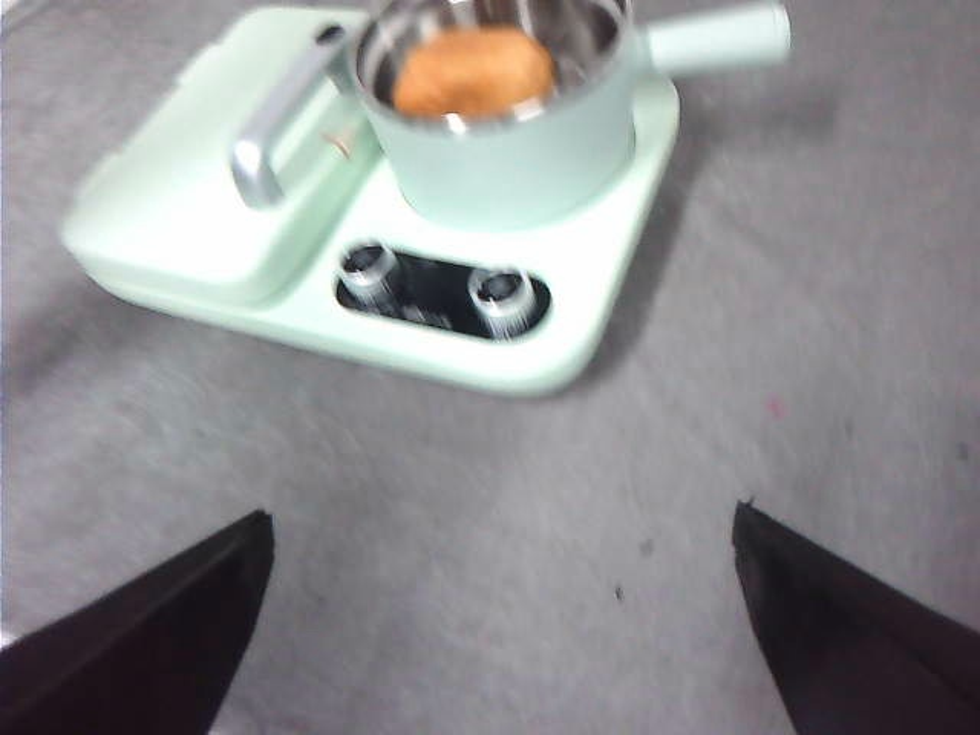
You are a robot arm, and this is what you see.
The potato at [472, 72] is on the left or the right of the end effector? left
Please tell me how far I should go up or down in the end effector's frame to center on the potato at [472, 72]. 8.4 centimeters up
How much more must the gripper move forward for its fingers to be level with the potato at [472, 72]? around 29.1 centimeters
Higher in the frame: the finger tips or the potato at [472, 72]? the potato at [472, 72]
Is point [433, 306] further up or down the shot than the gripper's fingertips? up
